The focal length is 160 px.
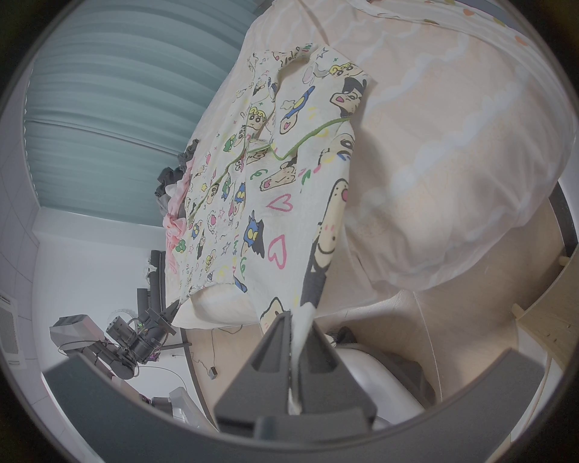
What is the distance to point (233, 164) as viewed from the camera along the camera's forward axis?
0.268 m

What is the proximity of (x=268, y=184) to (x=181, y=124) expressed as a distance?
1.780m

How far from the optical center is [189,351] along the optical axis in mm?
1872

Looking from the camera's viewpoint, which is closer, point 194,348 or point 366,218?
point 366,218

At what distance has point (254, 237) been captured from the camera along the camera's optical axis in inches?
5.82

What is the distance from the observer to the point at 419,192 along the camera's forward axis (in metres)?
0.089

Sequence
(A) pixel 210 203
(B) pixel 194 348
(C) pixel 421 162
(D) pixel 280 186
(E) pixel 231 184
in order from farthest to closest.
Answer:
1. (B) pixel 194 348
2. (A) pixel 210 203
3. (E) pixel 231 184
4. (D) pixel 280 186
5. (C) pixel 421 162

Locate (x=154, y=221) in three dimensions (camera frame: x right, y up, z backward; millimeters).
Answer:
(-2241, 174, -2092)

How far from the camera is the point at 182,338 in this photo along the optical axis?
1.892 meters

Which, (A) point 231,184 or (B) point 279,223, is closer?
(B) point 279,223

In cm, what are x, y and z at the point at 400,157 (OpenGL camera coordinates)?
(8.4, 5.6, -9.6)

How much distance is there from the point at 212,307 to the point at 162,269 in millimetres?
2649

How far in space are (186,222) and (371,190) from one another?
614 mm

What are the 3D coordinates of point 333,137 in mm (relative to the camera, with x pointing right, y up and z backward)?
(32, 67, -99)

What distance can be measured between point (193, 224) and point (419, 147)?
0.469 meters

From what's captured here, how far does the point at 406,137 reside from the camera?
0.092 meters

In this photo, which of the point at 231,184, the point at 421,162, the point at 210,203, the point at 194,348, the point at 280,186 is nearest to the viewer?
the point at 421,162

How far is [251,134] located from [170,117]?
164.9cm

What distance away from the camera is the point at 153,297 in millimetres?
1759

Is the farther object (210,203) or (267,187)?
(210,203)

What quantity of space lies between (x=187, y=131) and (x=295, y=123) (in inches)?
70.95

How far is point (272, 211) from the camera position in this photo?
132 millimetres

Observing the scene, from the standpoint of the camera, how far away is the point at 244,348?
91.2cm
